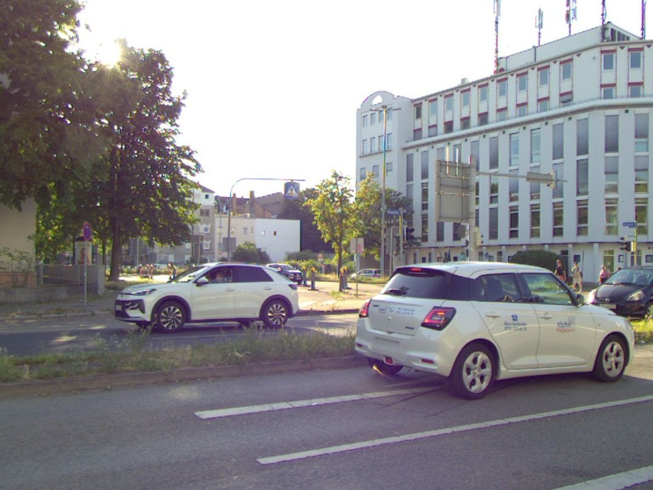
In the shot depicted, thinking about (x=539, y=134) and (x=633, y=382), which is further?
(x=539, y=134)

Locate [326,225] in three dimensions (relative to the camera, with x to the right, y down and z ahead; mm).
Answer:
(-35, -1706, 55343)

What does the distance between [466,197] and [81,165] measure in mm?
16599

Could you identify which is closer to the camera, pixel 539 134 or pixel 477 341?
pixel 477 341

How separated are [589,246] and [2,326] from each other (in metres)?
56.5

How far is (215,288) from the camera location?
523 inches

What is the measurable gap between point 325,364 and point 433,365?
2112 mm

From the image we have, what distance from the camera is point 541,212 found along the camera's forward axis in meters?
59.2

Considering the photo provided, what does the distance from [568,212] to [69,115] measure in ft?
162

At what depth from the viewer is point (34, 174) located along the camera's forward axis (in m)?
18.9

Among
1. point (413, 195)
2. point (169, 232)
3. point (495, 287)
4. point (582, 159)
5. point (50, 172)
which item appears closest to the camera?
point (495, 287)

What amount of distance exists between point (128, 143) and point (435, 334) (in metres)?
36.2

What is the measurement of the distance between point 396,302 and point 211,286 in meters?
7.17

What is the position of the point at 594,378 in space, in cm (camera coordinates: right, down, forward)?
(343, 164, 779)

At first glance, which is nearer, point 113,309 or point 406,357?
point 406,357

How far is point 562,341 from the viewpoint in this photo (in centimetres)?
747

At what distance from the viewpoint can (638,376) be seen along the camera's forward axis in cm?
790

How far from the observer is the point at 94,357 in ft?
24.3

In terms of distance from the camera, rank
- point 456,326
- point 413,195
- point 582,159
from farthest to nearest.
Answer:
point 413,195 → point 582,159 → point 456,326

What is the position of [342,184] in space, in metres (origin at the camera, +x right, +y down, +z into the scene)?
(1.38, -5.33, 54.58)

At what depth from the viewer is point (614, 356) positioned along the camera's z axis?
26.2 feet

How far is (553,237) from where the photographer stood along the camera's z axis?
5825 cm

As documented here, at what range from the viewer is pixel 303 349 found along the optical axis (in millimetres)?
8303
